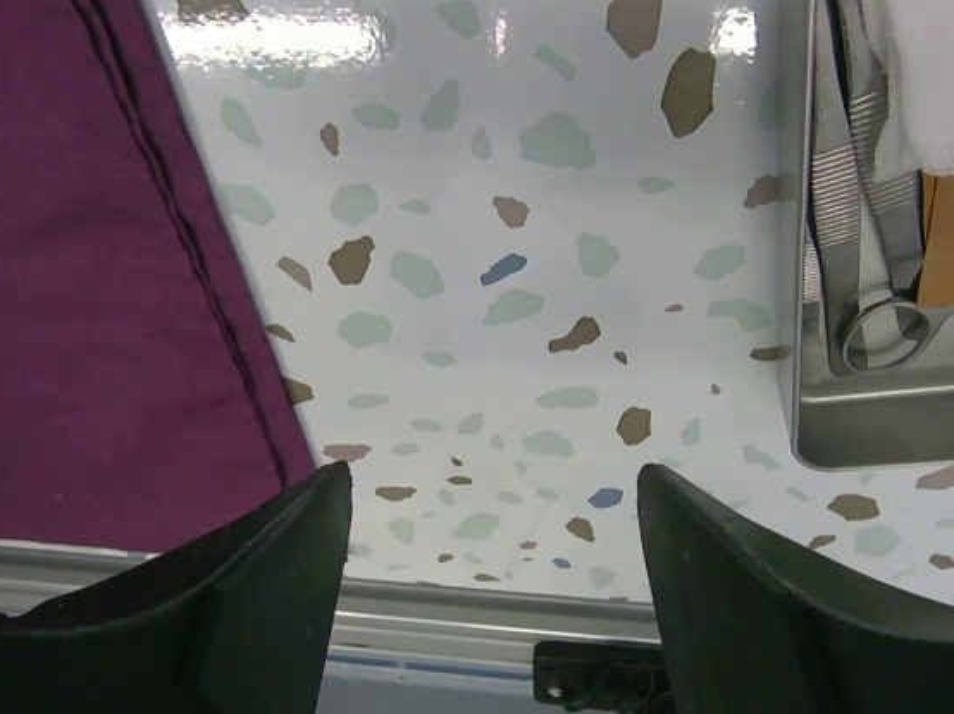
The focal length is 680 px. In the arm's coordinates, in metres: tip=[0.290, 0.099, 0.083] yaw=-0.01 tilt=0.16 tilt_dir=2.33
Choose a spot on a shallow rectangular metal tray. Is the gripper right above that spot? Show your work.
Shallow rectangular metal tray: at (935, 410)
Where the gripper would land: (524, 279)
Gap right in the picture ≈ 0.133 m
Gap up in the picture ≈ -0.035 m
Picture right, in the arm's axes = (cos(yaw), sin(yaw)) = (cos(-0.01), sin(-0.01)) = (1.000, -0.010)
Picture up, in the arm's axes = (-sin(yaw), cos(yaw)) = (0.010, 1.000)
Move = gap right · picture right + gap up · picture up = 0.133 · (1.000, -0.010) + (-0.035) · (0.010, 1.000) = (0.133, -0.036) m
Target = tip + move = (0.290, 0.099) + (0.133, -0.036) = (0.423, 0.063) m
Distance to move = √(0.133² + (-0.036)²) = 0.138 m
Lined up (within 0.02 m)? 0.138 ≥ 0.02, so no
